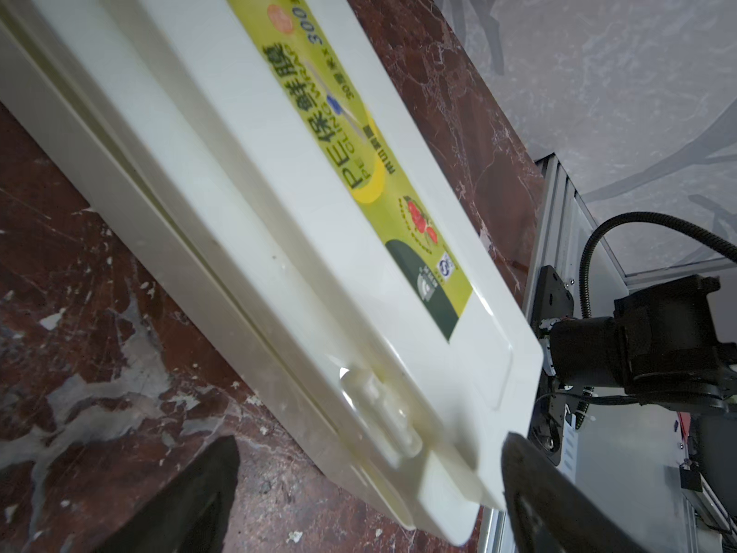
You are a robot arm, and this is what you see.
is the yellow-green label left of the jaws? Yes.
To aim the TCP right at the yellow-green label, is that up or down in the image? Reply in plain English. From the wrist cam's viewpoint, getting the tool on the yellow-green label means going up.
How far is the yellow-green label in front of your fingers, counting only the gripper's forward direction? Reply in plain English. In the gripper's forward direction, the gap from the tips to the yellow-green label measures 2.2 in.
